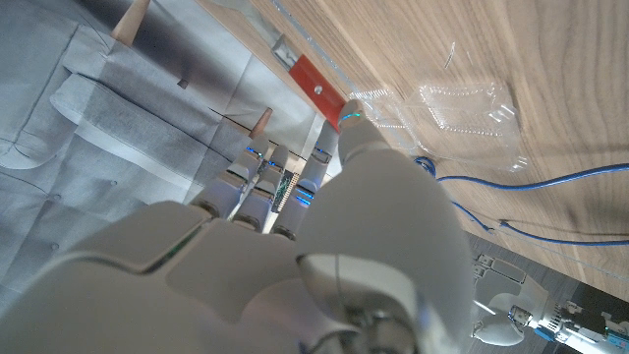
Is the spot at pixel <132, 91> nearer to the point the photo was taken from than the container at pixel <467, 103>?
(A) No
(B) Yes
(A)

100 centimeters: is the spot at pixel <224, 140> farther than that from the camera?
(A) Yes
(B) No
(B)

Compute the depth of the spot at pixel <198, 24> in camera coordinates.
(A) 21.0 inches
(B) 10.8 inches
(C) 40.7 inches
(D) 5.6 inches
(A)

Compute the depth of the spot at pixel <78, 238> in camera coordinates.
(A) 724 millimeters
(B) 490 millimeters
(B)

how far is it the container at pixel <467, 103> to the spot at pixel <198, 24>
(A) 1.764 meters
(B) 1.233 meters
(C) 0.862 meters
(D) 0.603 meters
(D)

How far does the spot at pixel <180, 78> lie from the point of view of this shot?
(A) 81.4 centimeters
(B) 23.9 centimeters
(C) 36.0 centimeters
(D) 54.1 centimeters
(D)

